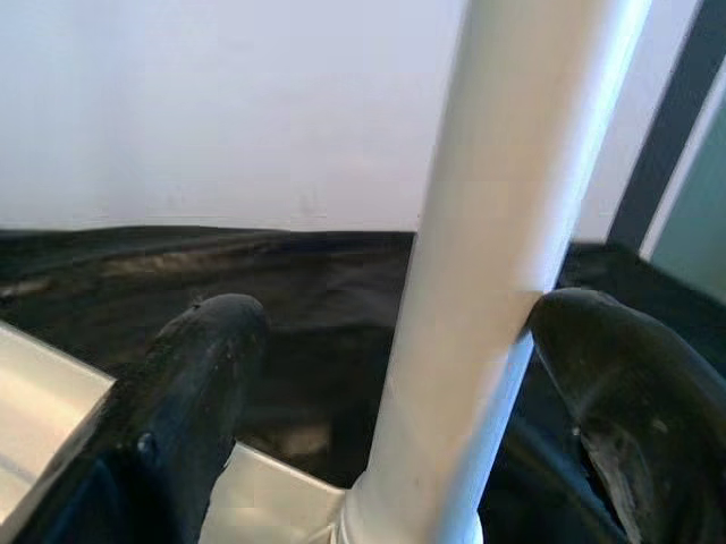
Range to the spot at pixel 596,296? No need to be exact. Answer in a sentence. From the lens, the spot at pixel 596,296 is about 86 millimetres away.
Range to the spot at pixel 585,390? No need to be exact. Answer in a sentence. From the lens, the spot at pixel 585,390 is about 77 millimetres away.
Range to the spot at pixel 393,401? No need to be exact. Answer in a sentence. From the lens, the spot at pixel 393,401 is about 108 millimetres away.
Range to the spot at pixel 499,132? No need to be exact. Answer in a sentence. From the lens, the spot at pixel 499,132 is about 82 millimetres away.
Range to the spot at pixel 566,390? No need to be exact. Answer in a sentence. From the lens, the spot at pixel 566,390 is about 83 millimetres away.
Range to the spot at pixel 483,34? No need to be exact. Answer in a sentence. From the lens, the spot at pixel 483,34 is about 79 millimetres away.
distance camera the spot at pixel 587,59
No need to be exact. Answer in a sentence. In this image, the depth of the spot at pixel 587,59 is roughly 76 millimetres.
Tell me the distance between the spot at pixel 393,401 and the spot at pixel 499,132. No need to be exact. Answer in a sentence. From the spot at pixel 393,401 to the spot at pixel 499,132 it is 64 millimetres.
